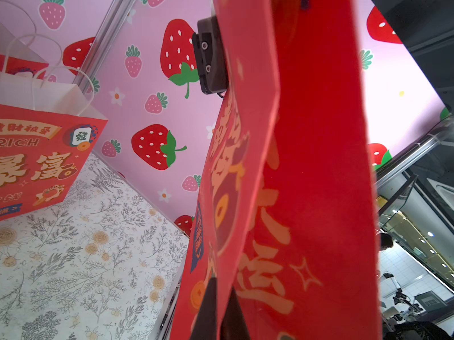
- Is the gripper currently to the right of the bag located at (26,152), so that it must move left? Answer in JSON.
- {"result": true}
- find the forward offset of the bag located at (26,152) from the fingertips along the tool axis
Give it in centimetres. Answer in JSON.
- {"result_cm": 25.5}
